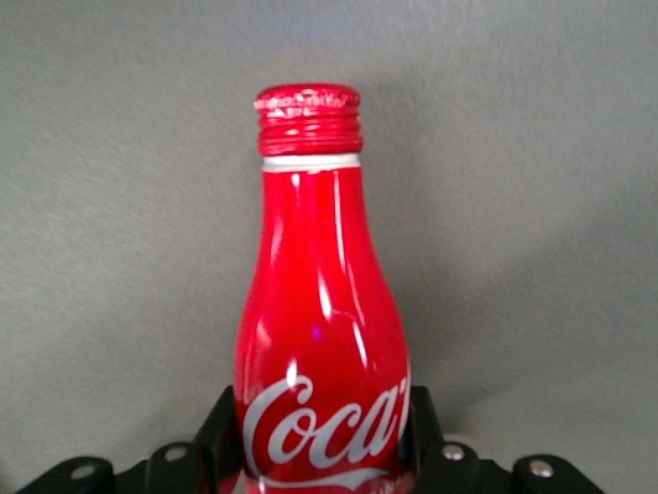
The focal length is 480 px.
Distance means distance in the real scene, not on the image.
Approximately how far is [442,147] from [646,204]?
0.233 feet

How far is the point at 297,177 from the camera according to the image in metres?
0.116

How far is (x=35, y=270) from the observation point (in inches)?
6.74

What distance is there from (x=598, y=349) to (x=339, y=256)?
4.24 inches

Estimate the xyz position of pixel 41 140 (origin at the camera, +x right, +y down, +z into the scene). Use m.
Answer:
(-0.096, -0.036, 0.163)

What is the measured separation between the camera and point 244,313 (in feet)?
0.419

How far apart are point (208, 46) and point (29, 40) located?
5.9 centimetres

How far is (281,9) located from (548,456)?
144 mm

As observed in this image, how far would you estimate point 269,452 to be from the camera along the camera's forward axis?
0.120 meters

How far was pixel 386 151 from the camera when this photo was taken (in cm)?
15.5

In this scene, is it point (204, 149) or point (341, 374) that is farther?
point (204, 149)

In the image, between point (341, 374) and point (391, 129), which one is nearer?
point (341, 374)

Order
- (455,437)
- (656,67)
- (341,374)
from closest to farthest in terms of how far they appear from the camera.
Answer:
(341,374), (656,67), (455,437)

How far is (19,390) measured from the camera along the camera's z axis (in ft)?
0.591

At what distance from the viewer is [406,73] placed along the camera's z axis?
0.494 ft

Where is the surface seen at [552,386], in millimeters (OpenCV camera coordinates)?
(80, 50, 166)

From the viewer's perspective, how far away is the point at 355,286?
0.388 ft

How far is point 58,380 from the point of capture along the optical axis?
178mm

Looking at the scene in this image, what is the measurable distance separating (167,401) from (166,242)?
0.195 ft

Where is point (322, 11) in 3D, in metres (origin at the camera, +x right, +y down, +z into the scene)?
(-0.002, -0.074, 0.149)

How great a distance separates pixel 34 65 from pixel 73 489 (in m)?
0.132

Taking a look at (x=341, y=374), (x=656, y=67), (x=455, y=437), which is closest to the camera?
(x=341, y=374)

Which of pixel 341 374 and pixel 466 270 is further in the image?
pixel 466 270
